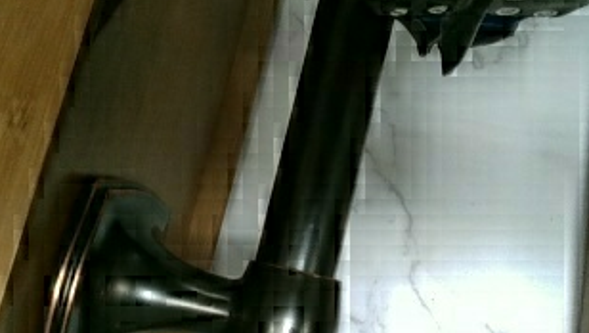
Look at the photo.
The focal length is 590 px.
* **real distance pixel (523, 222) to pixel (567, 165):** 1.1 in
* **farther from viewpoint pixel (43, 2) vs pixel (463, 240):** Pixel (463, 240)
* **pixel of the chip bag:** Not in view
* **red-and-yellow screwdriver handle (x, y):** Not in frame
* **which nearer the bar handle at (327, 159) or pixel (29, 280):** Pixel (29, 280)
